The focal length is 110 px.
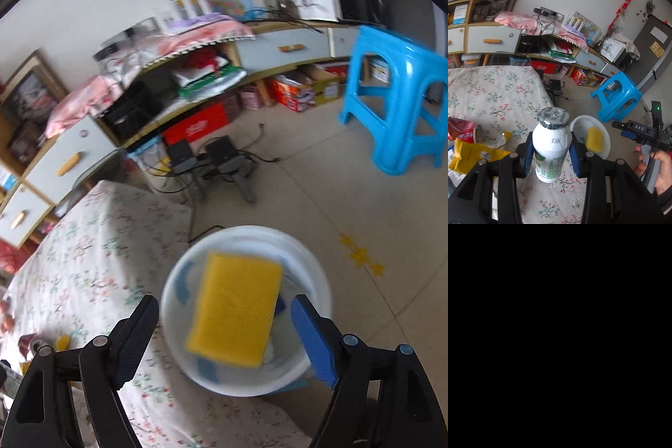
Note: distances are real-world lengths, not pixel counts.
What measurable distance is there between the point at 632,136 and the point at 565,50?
2.896 feet

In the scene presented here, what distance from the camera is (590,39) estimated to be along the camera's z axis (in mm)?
1021

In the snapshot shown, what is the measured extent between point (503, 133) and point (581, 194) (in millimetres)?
241

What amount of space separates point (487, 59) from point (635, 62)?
1.876m

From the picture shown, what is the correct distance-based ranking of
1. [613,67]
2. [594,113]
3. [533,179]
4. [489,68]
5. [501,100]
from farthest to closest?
[613,67], [594,113], [489,68], [501,100], [533,179]

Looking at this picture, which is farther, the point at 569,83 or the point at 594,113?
the point at 569,83

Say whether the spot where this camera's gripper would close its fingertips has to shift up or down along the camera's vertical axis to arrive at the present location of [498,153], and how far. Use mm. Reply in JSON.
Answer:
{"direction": "down", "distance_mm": 50}

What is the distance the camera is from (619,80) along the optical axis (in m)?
0.858

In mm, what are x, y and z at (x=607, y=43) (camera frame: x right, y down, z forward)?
(641, -883, 1061)

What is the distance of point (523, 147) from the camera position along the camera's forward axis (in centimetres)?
8.5

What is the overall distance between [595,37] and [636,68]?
0.822 meters

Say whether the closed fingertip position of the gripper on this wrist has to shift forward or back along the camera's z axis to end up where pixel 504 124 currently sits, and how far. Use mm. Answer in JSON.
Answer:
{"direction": "forward", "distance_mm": 96}

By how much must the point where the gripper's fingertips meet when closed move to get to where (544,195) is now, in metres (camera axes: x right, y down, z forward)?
(-0.018, 0.148, 0.042)

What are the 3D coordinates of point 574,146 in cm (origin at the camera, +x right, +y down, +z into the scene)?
(1.4, 3.2, 9.3)

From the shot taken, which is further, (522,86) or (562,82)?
(562,82)

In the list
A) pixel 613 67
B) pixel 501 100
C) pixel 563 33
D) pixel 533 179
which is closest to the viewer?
pixel 533 179

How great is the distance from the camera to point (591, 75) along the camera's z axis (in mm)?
1196

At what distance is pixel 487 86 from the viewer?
0.256 metres

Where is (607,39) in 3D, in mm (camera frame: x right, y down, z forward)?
(652, -934, 1047)

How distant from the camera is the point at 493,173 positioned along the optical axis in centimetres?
5.9

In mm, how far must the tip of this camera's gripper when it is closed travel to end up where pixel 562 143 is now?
43

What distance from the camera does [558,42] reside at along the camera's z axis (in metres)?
0.837

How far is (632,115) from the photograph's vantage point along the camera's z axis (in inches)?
58.70

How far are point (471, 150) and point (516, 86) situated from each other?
0.790 feet

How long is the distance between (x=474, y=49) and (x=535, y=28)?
445 millimetres

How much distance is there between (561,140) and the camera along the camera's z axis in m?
0.091

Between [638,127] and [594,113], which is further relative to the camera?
[594,113]
